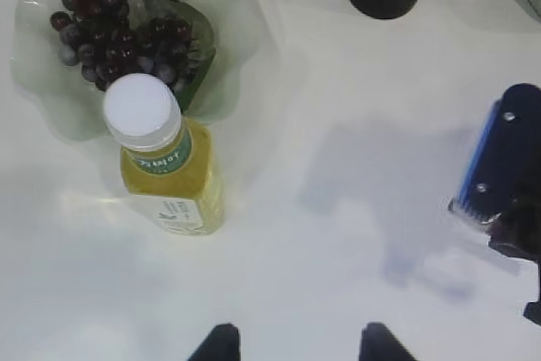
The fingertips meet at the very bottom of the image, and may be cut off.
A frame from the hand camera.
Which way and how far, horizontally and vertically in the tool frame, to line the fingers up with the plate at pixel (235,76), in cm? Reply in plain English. The sideways and vertical offset from the gripper's axis to the plate at pixel (235,76) is 5.6 centimetres to the left and 3.6 centimetres up.
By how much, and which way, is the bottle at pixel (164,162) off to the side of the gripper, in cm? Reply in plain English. The lateral shift required before the jaws line up with the bottle at pixel (164,162) is 8.3 centimetres to the left.
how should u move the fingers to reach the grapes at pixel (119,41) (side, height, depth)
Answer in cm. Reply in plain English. The three-part move needed to put the fingertips on the grapes at pixel (119,41) is 16.0 centimetres to the left, 6.6 centimetres up and 37.7 centimetres forward.
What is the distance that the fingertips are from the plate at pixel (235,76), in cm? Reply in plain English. The plate at pixel (235,76) sits 38.1 centimetres from the gripper's fingertips.
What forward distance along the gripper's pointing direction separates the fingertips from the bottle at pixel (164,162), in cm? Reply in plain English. Ignoring sideways offset, the bottle at pixel (164,162) is ahead of the fingertips along the approach axis by 20.3 centimetres.
